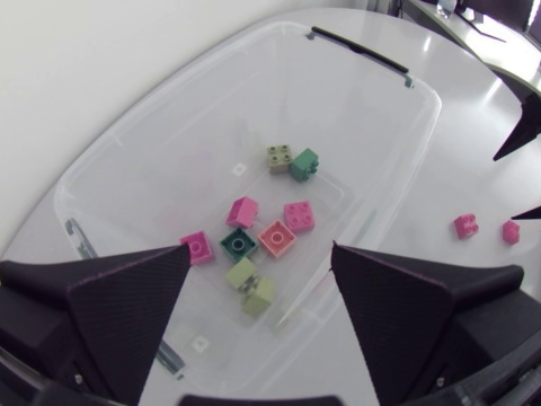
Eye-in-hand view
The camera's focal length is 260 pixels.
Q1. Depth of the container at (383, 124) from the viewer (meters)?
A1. 0.242m

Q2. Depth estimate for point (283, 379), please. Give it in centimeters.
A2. 23.8cm

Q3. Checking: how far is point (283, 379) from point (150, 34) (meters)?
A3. 0.567m

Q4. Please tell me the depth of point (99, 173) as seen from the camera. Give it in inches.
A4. 6.4in

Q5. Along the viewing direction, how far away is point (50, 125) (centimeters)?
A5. 28.7cm

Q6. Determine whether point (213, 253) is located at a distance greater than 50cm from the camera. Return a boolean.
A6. false

